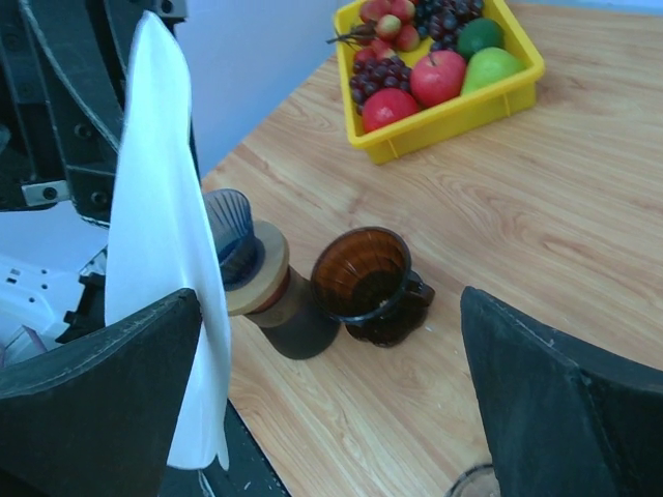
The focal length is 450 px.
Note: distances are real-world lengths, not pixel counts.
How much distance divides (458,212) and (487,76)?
0.172 metres

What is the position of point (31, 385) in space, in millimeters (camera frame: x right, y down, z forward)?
(-48, 22, 70)

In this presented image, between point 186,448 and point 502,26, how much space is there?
63.1cm

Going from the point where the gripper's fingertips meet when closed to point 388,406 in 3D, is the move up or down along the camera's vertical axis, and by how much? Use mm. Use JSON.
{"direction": "down", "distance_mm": 137}

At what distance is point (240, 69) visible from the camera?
802mm

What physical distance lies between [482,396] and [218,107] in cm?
78.6

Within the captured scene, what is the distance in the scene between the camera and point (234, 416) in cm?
50.1

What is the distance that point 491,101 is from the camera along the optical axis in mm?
540

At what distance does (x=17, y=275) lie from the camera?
45.2 cm

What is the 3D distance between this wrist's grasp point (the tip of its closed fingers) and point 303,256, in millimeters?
442

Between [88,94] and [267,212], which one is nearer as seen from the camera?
[88,94]

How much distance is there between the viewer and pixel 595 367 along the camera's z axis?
0.080 m

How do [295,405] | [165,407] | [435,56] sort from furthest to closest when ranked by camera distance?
[435,56] → [295,405] → [165,407]

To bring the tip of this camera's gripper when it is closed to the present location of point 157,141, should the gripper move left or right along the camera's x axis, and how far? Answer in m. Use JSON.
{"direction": "left", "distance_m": 0.039}

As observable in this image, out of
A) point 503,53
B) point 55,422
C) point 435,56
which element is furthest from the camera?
point 435,56

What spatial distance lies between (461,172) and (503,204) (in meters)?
0.076

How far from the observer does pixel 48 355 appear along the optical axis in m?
0.090

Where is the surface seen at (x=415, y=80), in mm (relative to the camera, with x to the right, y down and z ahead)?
(112, -223, 586)

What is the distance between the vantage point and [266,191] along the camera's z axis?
70.0 cm

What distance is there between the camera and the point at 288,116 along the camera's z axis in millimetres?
789

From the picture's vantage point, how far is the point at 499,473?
0.112m

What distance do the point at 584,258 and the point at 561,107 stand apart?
0.706ft

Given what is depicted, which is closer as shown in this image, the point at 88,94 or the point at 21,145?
the point at 88,94

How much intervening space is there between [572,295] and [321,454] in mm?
284

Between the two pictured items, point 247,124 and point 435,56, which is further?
point 247,124

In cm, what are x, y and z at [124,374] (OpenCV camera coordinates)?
(-4.4, 2.7, 9.4)

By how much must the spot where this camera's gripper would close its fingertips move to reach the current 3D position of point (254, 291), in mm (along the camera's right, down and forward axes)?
(-62, 21, 244)
